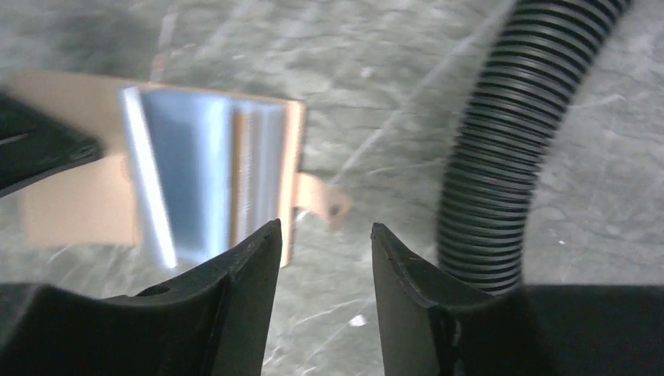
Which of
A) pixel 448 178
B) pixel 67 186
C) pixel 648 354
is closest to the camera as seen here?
pixel 648 354

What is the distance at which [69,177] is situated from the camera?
215mm

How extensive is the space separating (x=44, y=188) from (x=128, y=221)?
0.058 metres

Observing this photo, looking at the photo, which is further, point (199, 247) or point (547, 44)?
point (199, 247)

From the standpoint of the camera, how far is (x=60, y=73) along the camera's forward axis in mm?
201

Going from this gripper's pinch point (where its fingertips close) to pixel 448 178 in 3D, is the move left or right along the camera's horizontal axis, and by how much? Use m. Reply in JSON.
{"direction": "right", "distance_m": 0.067}

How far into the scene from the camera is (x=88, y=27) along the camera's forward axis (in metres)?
0.195

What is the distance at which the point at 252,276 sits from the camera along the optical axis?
100 millimetres

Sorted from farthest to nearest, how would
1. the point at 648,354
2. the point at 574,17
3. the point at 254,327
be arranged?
1. the point at 574,17
2. the point at 254,327
3. the point at 648,354

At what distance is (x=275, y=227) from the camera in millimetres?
137

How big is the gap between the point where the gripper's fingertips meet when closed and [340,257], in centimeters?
7.6

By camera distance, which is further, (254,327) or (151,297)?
(254,327)

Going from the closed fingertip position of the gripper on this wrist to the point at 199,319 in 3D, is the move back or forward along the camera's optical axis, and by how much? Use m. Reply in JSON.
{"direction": "back", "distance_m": 0.086}

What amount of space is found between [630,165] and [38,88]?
1.178 ft

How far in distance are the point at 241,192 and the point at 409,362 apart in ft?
0.455

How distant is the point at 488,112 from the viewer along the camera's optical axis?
6.47 inches

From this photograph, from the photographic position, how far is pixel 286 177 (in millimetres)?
205

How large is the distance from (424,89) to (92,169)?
0.211 metres

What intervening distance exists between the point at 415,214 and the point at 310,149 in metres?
0.076

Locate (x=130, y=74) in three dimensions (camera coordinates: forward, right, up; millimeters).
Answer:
(200, -123, 66)

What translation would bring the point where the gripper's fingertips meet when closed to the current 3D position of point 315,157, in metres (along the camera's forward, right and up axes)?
(0.057, -0.008, 0.036)

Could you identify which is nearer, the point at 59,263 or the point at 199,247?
the point at 199,247

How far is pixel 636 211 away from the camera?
20.6 cm

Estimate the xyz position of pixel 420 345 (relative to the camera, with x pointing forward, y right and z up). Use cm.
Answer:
(6.1, 1.5, -2.9)

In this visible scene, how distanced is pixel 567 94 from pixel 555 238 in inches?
3.91

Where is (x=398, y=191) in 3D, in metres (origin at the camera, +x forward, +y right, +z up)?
(0.209, 0.037, -0.003)

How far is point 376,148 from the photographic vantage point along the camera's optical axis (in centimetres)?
20.4
